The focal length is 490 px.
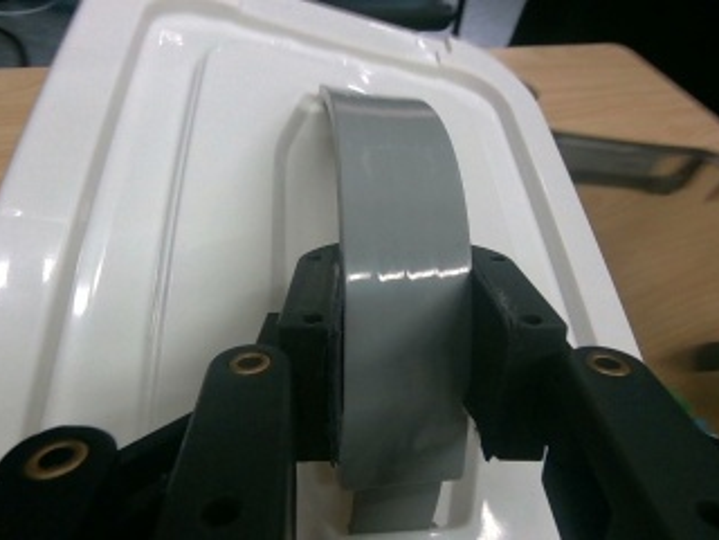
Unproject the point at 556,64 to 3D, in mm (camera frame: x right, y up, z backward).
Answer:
(237, 249, -589)

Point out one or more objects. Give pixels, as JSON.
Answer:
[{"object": "white lid", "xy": [158, 226]}]

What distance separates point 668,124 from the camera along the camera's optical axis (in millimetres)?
548

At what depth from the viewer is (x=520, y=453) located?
0.265 ft

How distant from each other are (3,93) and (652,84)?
2.255 ft

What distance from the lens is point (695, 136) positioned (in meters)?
0.546

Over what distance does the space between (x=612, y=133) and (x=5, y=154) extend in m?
0.548

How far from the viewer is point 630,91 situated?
1.910 feet

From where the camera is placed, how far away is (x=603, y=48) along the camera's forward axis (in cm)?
64.2

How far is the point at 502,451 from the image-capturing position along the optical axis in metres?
0.080

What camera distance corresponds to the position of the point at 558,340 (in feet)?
0.245

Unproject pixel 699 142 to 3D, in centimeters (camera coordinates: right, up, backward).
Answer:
(37.6, 14.0, -53.8)

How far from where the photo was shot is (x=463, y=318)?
0.295 ft
